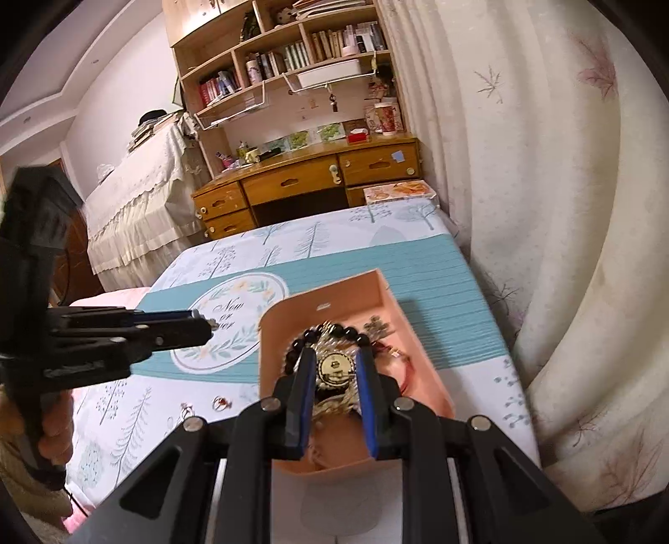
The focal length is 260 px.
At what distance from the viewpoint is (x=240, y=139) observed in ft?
4.658

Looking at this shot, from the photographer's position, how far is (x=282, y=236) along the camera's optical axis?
1.663 ft

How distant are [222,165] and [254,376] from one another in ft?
5.174

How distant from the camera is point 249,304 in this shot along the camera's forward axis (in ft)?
1.155

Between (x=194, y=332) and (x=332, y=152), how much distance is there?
3.398 ft

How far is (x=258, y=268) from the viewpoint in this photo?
429 millimetres

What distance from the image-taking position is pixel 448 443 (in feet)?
0.206

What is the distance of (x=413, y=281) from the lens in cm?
30.5

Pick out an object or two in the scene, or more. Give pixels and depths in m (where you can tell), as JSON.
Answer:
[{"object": "round gold pendant", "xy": [334, 369], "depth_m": 0.125}, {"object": "wooden desk", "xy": [309, 183], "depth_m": 1.077}, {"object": "pink tray", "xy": [422, 355], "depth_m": 0.169}, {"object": "tablecloth", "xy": [125, 422]}, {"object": "curtain", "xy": [543, 209], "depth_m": 0.253}]

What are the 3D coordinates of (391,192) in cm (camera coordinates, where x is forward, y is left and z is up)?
(84.3, -19.7, 33.7)

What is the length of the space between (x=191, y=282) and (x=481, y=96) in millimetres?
608

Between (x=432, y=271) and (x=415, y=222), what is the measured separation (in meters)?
0.145

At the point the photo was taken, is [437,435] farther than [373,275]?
No

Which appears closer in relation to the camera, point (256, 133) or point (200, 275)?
point (200, 275)

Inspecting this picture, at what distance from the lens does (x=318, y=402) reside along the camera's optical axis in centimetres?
18.1

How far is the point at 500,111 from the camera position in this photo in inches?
8.98

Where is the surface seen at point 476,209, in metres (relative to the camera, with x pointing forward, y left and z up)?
(0.377, -0.241, 0.134)

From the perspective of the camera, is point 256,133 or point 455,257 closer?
point 455,257
